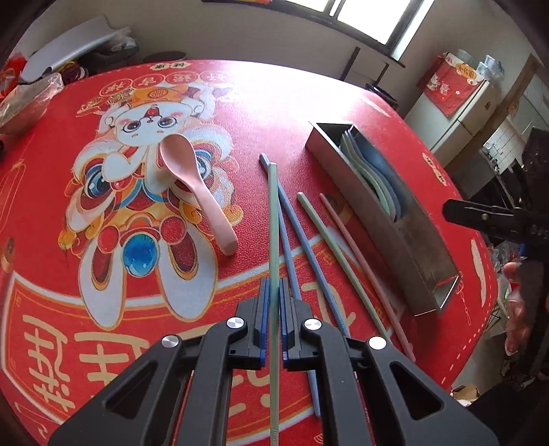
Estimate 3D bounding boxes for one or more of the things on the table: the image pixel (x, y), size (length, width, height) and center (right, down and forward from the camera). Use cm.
1. pink spoon: [178, 154]; [14.6, 3.1, 2.0]; [-7.3, -3.4, 18.8] cm

